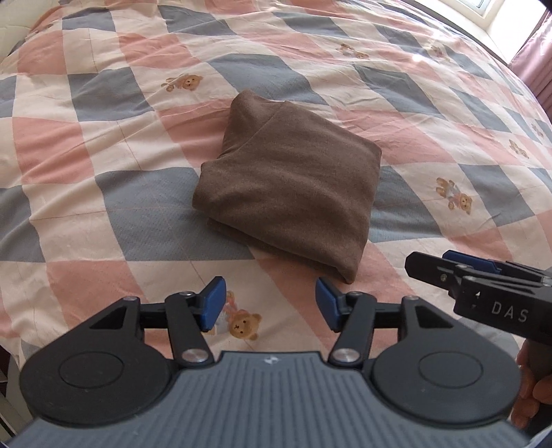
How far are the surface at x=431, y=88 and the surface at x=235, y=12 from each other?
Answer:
Roughly 0.49 m.
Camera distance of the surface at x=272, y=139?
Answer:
Roughly 0.28 m.
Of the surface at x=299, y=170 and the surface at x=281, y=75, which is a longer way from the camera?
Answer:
The surface at x=281, y=75.
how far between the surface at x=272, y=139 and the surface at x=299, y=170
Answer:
Roughly 0.05 m.
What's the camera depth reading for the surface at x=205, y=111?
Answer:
Roughly 0.34 m.
